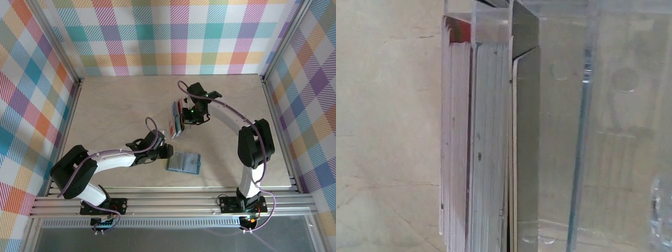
Is the surface at column 350, row 36 at less than 0.4 m from the camera? Yes or no? yes
As seen in the photo, which lies farther from the camera: the surface at column 553, row 110 or the surface at column 367, row 41? That would be the surface at column 367, row 41.
Find the depth of the surface at column 350, row 181. 0.247 m.
